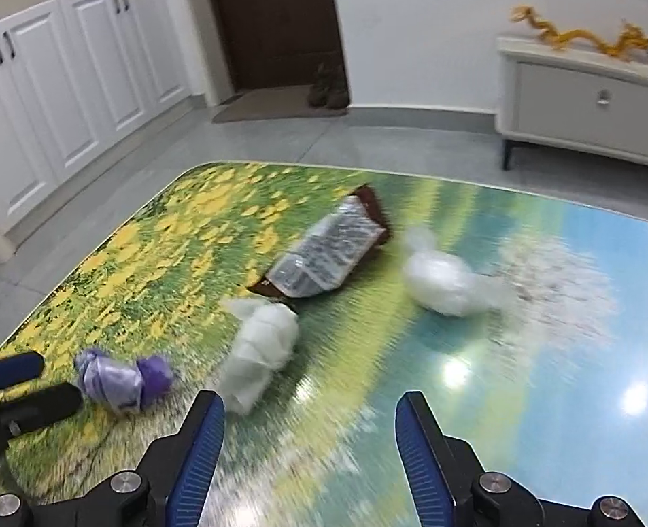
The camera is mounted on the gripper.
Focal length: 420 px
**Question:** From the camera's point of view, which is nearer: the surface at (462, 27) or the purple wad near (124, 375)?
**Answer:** purple wad near (124, 375)

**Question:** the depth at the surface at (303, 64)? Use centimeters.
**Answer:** 222.6

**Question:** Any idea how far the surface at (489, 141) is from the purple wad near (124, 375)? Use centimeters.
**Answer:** 151.9

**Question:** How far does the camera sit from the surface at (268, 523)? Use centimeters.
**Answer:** 16.6

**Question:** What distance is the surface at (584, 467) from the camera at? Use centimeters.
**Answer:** 15.7

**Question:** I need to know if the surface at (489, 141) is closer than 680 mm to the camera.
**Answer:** nope

